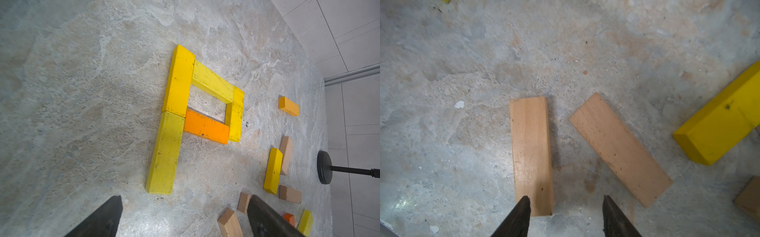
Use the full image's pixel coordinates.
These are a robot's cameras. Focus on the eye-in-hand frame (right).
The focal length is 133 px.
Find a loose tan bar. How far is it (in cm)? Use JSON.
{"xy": [531, 153], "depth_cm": 10.8}
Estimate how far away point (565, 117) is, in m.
0.120
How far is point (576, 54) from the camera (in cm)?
12.1
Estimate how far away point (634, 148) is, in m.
0.104
